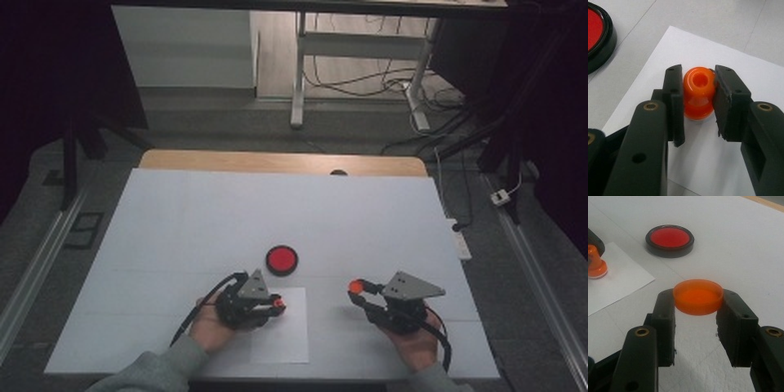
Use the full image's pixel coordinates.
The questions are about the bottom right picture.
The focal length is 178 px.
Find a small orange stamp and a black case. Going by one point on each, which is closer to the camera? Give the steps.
Small orange stamp: pixel (594, 260), depth ≈ 19.1 cm
Black case: pixel (670, 240), depth ≈ 24.6 cm
Depths: 19.1 < 24.6
Closer: small orange stamp
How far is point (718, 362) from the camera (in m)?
0.15
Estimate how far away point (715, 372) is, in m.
0.14
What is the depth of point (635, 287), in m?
0.20
